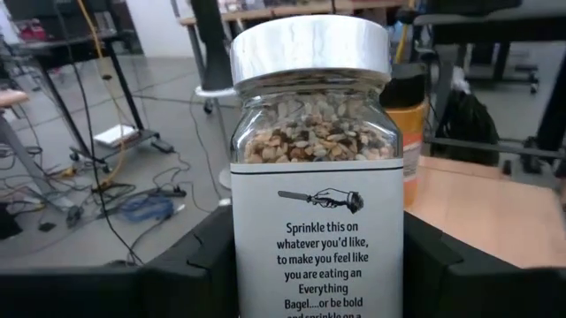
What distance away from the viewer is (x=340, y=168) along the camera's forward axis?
0.07 meters

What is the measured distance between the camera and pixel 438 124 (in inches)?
65.13

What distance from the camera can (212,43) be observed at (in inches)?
61.50

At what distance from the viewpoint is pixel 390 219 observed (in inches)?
2.75

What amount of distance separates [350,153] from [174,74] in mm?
4729

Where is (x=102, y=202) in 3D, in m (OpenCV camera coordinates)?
(-1.184, 0.264, 1.833)

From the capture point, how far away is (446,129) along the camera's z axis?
1.65 m

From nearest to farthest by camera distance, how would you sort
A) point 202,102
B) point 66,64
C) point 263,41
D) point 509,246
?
point 263,41, point 509,246, point 66,64, point 202,102

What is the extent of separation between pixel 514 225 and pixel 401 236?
203 millimetres

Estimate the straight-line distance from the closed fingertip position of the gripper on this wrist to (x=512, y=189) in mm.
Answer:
232

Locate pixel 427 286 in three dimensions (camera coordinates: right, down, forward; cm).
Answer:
(3.2, 2.8, 6.5)

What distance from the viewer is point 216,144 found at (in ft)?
8.16

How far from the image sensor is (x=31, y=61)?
1.91 m

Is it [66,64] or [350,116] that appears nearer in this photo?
[350,116]

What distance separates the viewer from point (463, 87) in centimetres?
174.5

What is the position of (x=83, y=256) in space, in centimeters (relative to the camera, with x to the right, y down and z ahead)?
(-108.7, 51.0, 152.5)

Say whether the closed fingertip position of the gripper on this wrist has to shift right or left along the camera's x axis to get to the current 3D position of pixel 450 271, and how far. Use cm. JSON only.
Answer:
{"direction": "right", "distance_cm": 2.3}

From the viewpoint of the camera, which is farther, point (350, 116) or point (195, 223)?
point (195, 223)

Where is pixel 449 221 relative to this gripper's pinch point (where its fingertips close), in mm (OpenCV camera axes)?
(119, 28, 114)

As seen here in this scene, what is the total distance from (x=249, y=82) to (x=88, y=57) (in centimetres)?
251.9

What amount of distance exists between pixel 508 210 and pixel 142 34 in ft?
17.00

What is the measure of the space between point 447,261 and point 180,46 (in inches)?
195.52

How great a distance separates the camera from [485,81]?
10.180ft

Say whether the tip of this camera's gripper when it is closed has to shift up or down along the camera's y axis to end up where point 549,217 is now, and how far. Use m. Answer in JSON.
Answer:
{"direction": "down", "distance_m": 0.023}

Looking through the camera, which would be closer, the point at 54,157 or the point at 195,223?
the point at 195,223

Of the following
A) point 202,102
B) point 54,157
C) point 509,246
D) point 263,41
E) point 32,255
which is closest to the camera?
point 263,41

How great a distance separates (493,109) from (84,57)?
3.34 metres
